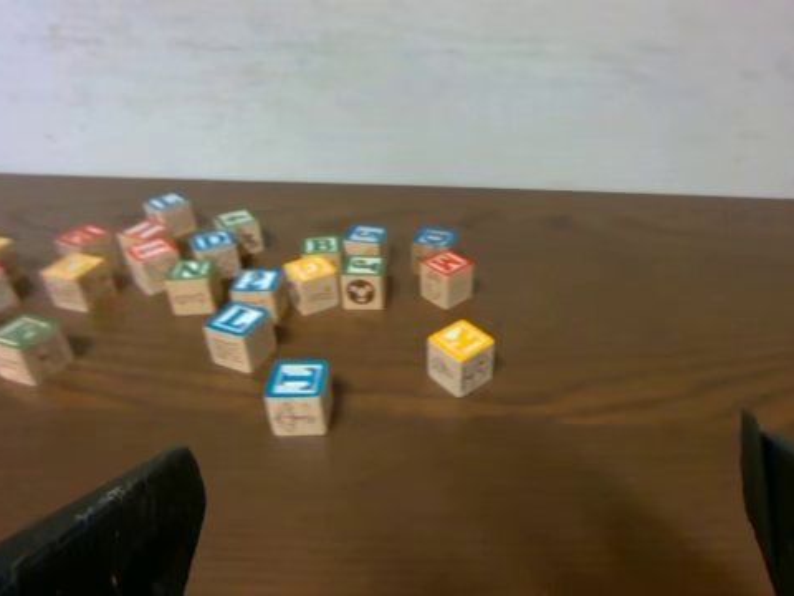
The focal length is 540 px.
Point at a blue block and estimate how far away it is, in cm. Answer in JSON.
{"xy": [296, 389], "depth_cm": 29.1}
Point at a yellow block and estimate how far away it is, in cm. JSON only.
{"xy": [460, 356], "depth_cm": 32.0}
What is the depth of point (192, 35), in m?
0.529
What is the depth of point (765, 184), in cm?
61.4
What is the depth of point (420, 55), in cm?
54.0
